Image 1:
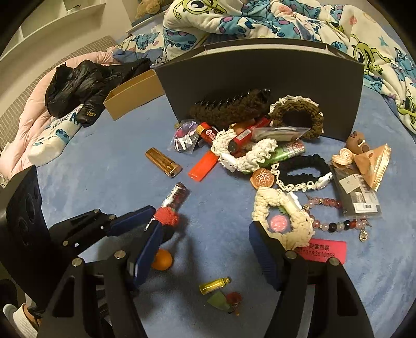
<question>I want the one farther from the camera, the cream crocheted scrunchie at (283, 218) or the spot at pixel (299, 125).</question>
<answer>The spot at pixel (299, 125)</answer>
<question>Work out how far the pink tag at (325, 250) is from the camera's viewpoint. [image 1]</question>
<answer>10.2 cm</answer>
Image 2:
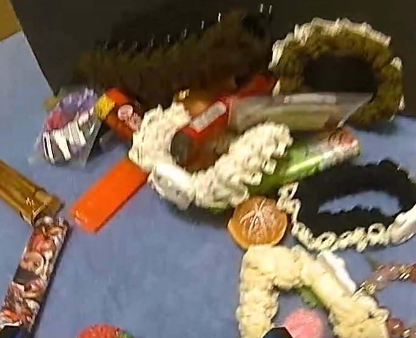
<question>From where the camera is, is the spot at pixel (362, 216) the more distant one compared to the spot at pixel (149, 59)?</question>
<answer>No</answer>
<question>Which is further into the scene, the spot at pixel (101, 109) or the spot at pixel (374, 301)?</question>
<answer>The spot at pixel (101, 109)</answer>
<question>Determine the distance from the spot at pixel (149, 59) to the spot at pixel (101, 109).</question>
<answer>4.3 cm</answer>
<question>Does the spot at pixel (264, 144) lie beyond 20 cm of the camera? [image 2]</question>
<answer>No</answer>
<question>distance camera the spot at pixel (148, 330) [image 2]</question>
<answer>14.7 cm</answer>
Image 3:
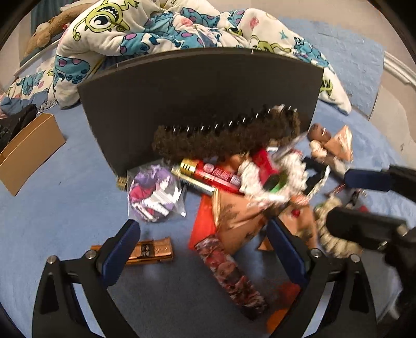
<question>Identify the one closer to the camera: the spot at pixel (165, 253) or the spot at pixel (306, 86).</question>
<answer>The spot at pixel (165, 253)</answer>
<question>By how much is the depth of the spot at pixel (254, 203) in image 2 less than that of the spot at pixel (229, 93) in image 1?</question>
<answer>3.0 cm</answer>
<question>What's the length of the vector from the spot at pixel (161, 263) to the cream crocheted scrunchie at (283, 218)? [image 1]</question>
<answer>13.0 cm</answer>
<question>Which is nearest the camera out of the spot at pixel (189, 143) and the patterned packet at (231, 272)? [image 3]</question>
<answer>The patterned packet at (231, 272)</answer>
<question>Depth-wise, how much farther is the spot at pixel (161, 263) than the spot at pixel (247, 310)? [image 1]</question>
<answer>3.8 cm</answer>
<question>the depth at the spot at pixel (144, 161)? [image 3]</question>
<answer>17.1 cm</answer>
